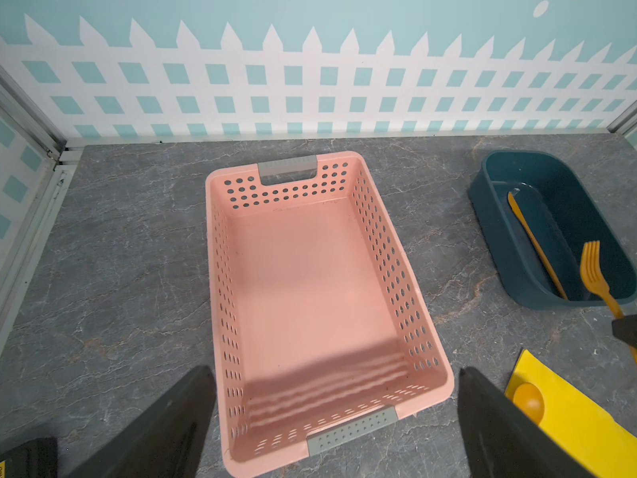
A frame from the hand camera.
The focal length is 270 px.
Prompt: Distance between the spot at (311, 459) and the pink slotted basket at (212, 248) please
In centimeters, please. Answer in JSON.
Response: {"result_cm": 23}

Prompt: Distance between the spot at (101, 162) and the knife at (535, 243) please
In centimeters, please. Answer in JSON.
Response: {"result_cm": 71}

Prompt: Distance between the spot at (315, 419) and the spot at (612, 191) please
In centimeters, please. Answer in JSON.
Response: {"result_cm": 67}

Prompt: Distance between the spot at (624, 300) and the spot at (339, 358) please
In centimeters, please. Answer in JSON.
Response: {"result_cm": 36}

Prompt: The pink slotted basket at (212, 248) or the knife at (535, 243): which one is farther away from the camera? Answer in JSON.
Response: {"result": "knife"}

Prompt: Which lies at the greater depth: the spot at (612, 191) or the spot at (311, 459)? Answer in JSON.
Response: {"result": "spot at (612, 191)"}

